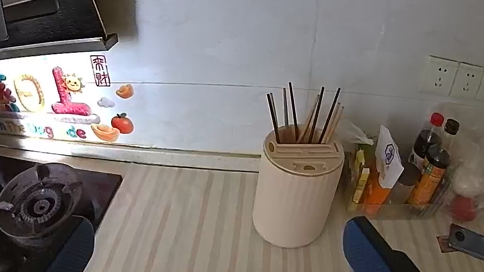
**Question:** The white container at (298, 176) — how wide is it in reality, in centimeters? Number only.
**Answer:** 13.7

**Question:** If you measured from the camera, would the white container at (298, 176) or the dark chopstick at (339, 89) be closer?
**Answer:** white container

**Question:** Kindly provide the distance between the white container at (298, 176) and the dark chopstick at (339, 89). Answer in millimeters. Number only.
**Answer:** 241

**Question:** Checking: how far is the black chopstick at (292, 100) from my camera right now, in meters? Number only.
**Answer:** 0.541

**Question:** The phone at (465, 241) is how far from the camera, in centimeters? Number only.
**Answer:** 49.7

